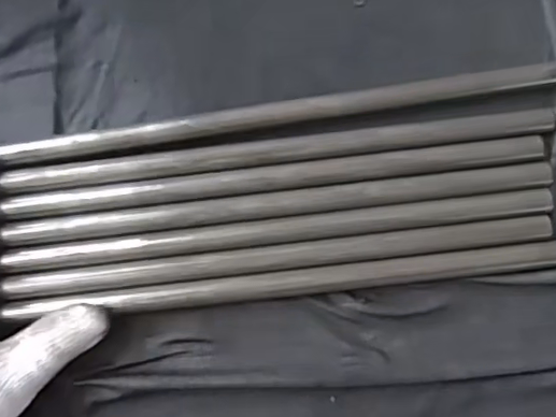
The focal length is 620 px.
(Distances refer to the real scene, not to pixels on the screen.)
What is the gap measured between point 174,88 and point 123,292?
0.119 meters

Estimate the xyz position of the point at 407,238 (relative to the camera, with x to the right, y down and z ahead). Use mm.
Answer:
(68, 16, 326)

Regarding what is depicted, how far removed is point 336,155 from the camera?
330 mm

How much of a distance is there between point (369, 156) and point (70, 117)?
168 mm

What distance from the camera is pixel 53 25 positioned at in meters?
0.357

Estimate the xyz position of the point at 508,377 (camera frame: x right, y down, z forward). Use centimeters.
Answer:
(11.8, 8.7, 31.5)

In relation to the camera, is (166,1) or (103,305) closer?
(103,305)

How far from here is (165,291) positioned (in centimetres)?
32.0

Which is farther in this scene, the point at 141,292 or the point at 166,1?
the point at 166,1

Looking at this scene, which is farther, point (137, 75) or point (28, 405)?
point (137, 75)

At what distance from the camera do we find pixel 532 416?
0.313m

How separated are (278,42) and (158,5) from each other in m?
0.073

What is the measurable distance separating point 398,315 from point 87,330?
0.524 ft

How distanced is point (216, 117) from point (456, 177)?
0.132m

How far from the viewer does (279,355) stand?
1.054 feet

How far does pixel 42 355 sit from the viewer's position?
30.1cm

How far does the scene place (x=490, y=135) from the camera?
1.085ft

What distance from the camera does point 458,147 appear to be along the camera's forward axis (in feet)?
1.083

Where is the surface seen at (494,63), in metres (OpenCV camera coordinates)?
(0.120, -0.080, 0.345)

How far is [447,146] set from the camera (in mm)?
331
